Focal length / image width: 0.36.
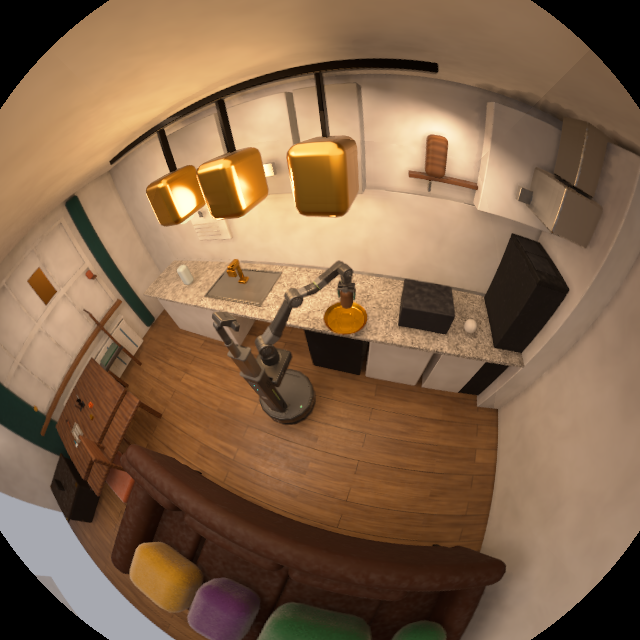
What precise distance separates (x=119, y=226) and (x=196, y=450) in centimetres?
333.4

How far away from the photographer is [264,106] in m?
1.013

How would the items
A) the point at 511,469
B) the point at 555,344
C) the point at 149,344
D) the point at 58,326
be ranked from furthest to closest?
1. the point at 149,344
2. the point at 58,326
3. the point at 511,469
4. the point at 555,344

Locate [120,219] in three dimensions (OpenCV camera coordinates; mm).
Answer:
(-3028, -1526, 2338)

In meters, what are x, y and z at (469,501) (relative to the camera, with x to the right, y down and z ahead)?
(1.428, 1.734, 1.386)

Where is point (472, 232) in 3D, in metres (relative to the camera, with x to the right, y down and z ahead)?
(1.201, -0.689, 1.453)

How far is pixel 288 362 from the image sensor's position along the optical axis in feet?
5.803

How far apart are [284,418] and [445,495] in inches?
68.79

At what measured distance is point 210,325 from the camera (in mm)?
2670

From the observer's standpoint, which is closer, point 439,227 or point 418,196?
point 418,196

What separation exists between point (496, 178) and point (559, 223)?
1.643 ft

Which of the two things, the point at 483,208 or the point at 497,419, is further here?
the point at 497,419

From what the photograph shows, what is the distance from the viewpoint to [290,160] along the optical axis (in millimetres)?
783

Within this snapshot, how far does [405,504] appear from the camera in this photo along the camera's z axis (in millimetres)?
1526

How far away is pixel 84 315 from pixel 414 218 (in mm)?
4153

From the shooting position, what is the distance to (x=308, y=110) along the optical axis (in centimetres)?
99.9

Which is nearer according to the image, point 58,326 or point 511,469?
point 511,469

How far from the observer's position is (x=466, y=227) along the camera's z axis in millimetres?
1446

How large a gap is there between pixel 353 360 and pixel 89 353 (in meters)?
3.759

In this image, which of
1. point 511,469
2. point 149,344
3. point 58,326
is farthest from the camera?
point 149,344

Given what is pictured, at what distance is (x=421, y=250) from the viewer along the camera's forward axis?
1761mm

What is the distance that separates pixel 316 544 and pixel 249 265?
8.371ft

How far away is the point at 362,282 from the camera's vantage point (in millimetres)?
2064
